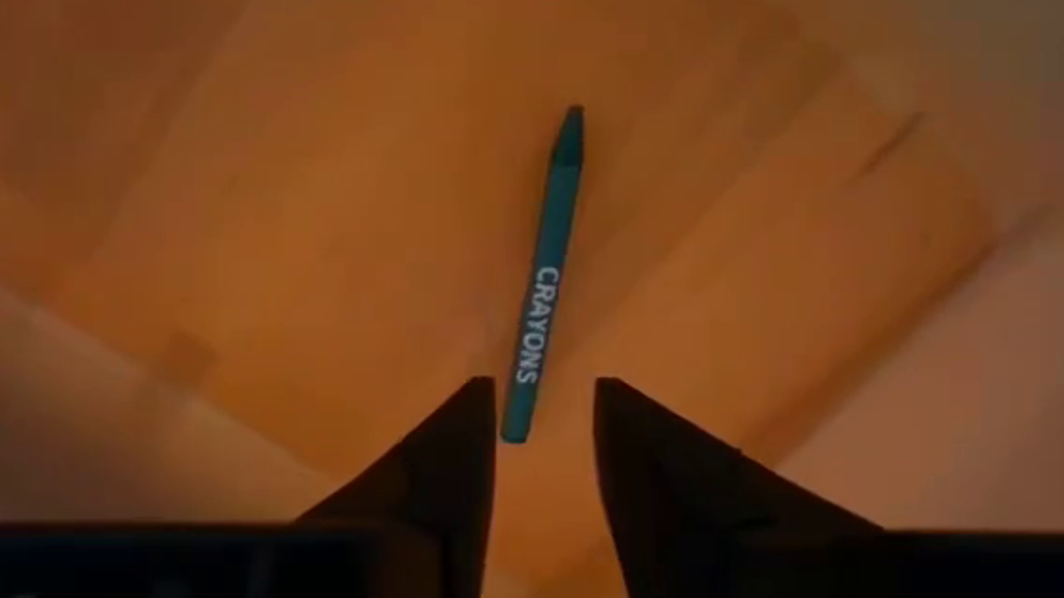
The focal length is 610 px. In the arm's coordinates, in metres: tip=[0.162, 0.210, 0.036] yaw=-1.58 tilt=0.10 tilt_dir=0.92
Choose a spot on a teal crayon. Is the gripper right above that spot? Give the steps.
Teal crayon: pixel (544, 287)
Where the gripper would land: (555, 329)
Error right in the picture ≈ -0.003 m
Error up in the picture ≈ 0.011 m
Picture right, in the arm's axes = (cos(yaw), sin(yaw)) = (cos(-1.58), sin(-1.58)) = (-0.009, -1.000)
Picture up, in the arm's axes = (-sin(yaw), cos(yaw)) = (1.000, -0.009)
Move = error right · picture right + error up · picture up = -0.003 · (-0.009, -1.000) + 0.011 · (1.000, -0.009) = (0.011, 0.003) m
Target = tip + move = (0.162, 0.210) + (0.011, 0.003) = (0.173, 0.213) m
Length of the move = √(0.011² + 0.003²) = 0.011 m
Lined up (within 0.02 m)? 0.011 < 0.02, so yes
